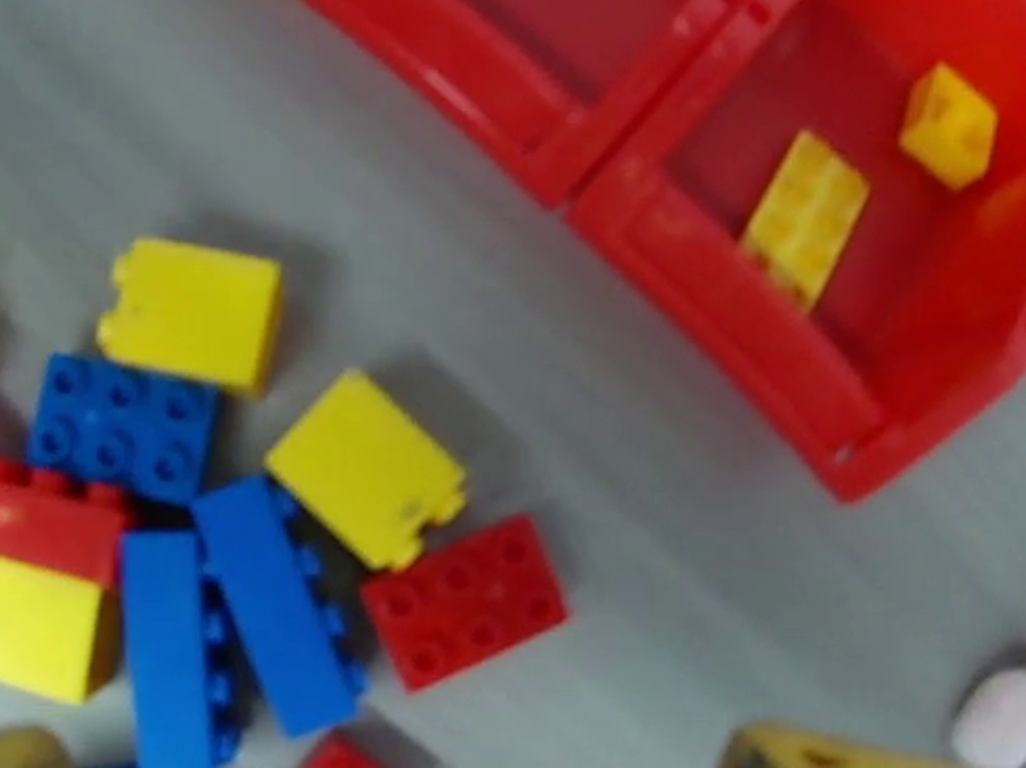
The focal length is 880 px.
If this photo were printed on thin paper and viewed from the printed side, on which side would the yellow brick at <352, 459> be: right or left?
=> left
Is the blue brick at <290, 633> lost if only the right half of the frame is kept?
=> yes
